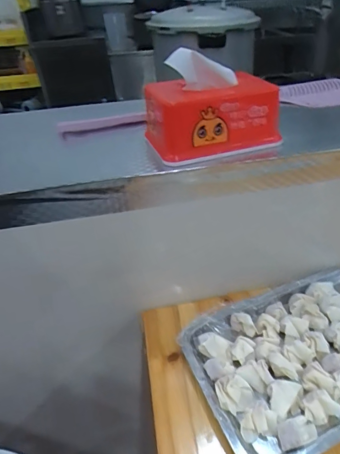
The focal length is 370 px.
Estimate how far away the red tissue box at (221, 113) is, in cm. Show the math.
Opposite edges: (145, 105), (279, 105)
Actual size ≈ 16.6 cm
Size in pixels = 279 - 145 = 134 px
Depth = focal length * actual size / size in pixels = 370 * 16.6 / 134 = 45.8 cm
